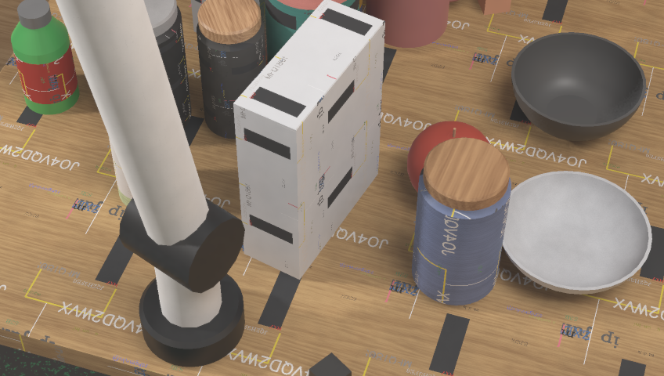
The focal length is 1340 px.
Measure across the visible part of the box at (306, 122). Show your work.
Physical size ≈ 23.6 cm
Edges: (299, 279), (311, 14)
Size in the image = √((311 − 299)² + (279 − 14)²) = 265 px
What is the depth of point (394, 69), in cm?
137.6
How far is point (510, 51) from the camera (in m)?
1.395
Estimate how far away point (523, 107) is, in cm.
128.2
